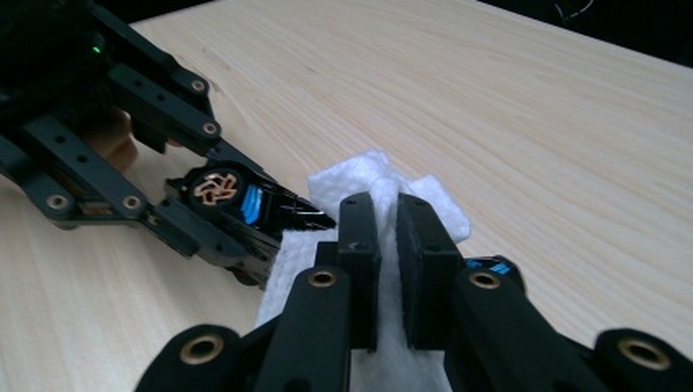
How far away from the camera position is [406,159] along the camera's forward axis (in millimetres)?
243

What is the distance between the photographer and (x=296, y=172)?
236 millimetres

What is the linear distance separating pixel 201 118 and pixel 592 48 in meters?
0.379

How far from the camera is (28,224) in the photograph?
210 millimetres

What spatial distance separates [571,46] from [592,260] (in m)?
0.264

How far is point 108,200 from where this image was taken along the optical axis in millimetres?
128

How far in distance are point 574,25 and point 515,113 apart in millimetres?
1431

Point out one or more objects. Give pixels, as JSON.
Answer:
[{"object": "white wipe", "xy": [384, 183]}]

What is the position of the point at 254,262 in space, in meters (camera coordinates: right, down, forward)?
(-0.039, 0.028, 0.151)

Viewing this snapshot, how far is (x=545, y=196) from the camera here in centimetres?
21.9

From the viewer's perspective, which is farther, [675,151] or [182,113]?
[675,151]

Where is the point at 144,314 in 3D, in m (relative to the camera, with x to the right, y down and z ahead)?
(-0.098, 0.058, 0.172)

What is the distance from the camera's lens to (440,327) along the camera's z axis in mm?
73

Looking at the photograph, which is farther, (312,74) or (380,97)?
(312,74)

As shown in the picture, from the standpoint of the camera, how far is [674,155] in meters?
0.241

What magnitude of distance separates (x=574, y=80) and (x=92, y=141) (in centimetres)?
35.8

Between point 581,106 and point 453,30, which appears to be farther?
point 453,30

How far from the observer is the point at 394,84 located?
1.009ft
